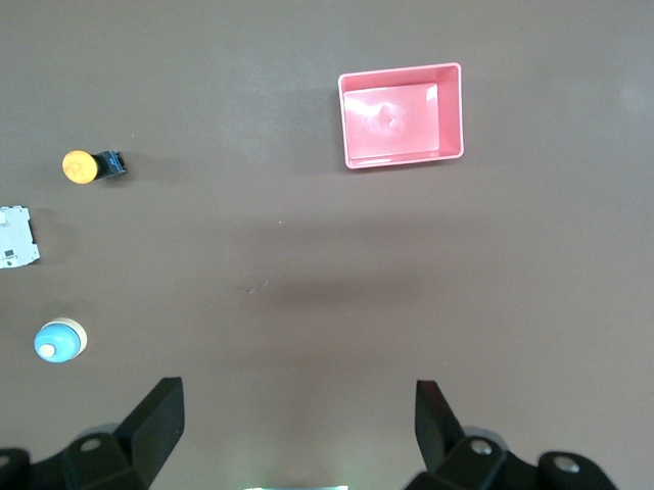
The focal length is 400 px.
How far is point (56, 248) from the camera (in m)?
0.56
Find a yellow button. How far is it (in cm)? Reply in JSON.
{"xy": [83, 166], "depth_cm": 46.5}
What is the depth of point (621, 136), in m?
0.55
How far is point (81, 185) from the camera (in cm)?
54.5
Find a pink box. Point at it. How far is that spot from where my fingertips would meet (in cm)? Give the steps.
Where the fingertips would meet: at (303, 390), depth ≈ 16.4 cm
Pink box: at (401, 114), depth ≈ 53.6 cm
Ahead = object depth - fingertip depth = 53.6 - 16.4 = 37.2 cm
Right of the fingertips ≈ 10.8 cm
Down from the fingertips ≈ -23.9 cm
Total distance = √(ahead² + right² + down²) = √(37.2² + 10.8² + (-23.9)²) = 45.5 cm
